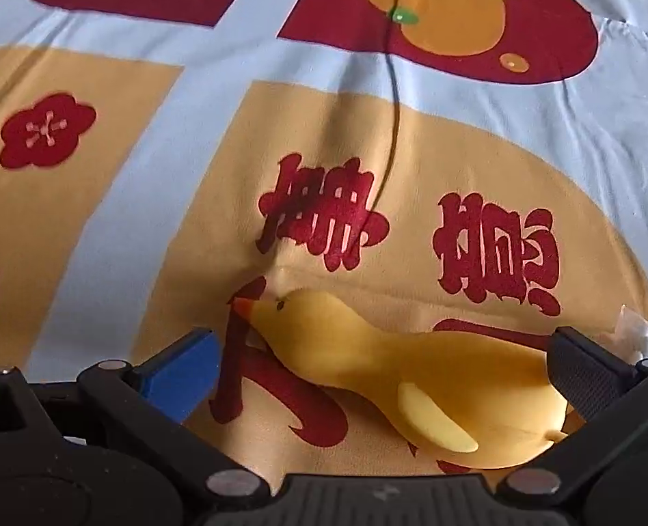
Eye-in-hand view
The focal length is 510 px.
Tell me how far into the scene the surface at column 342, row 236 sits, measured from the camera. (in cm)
approximately 20.5 centimetres
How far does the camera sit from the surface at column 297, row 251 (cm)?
approximately 19.7 centimetres
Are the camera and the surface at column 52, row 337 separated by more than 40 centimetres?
no
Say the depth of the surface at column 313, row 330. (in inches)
approximately 6.3 inches
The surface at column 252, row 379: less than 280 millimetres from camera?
yes
